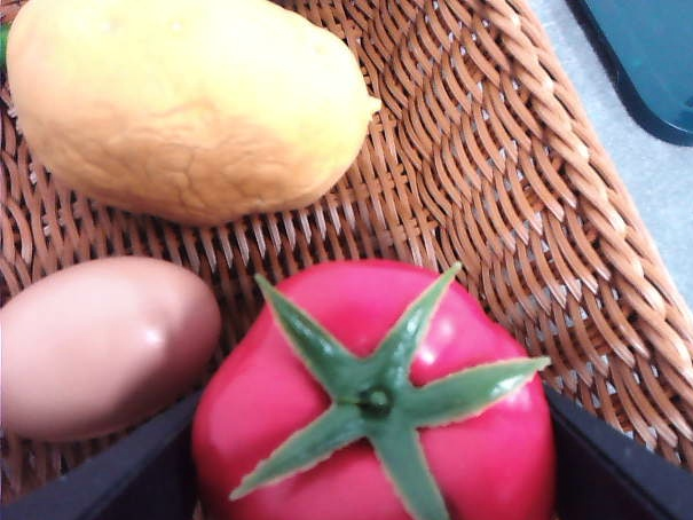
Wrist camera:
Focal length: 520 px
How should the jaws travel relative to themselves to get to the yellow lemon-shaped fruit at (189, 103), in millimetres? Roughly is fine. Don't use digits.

Left: forty-five millimetres; up: sixty-six millimetres; forward: twenty-six millimetres.

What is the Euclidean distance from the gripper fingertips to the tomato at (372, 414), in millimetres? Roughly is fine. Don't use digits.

Thirty-nine millimetres.

